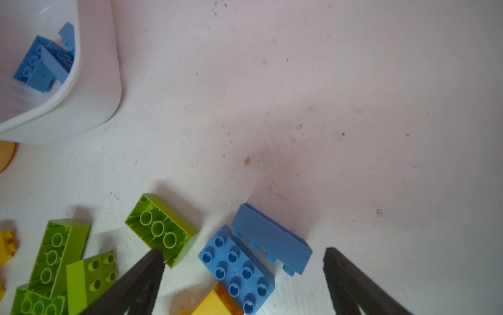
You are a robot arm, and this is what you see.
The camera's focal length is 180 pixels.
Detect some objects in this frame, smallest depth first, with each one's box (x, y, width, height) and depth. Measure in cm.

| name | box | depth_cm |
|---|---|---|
| blue toy brick | [231, 203, 81, 73] | 13.8 |
| blue toy brick | [198, 225, 77, 89] | 14.3 |
| green toy brick | [66, 251, 51, 64] | 15.9 |
| green toy brick | [125, 194, 74, 74] | 17.0 |
| green toy brick | [28, 219, 62, 80] | 18.1 |
| blue toy brick | [42, 47, 31, 36] | 21.0 |
| blue toy brick | [58, 22, 17, 32] | 21.5 |
| blue toy brick | [13, 36, 54, 56] | 22.5 |

